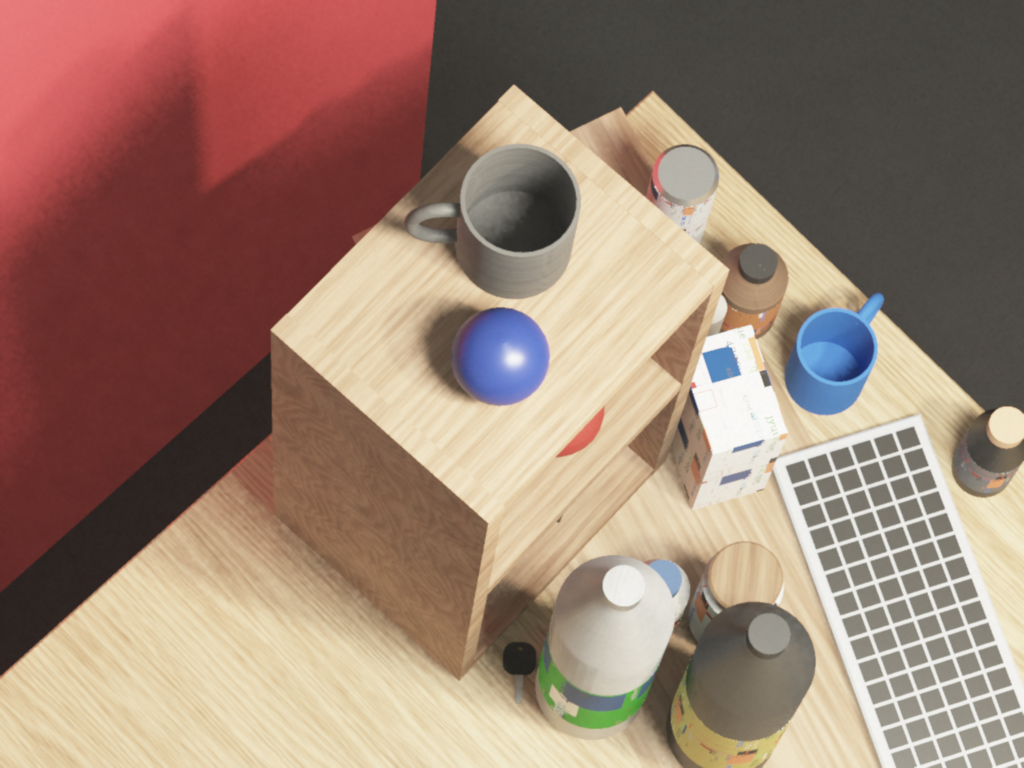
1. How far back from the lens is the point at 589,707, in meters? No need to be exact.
Approximately 2.8 m
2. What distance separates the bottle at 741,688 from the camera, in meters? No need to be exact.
Approximately 2.7 m
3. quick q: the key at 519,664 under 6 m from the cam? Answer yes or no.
Yes
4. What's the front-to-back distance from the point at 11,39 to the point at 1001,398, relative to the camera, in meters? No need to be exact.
Approximately 1.3 m
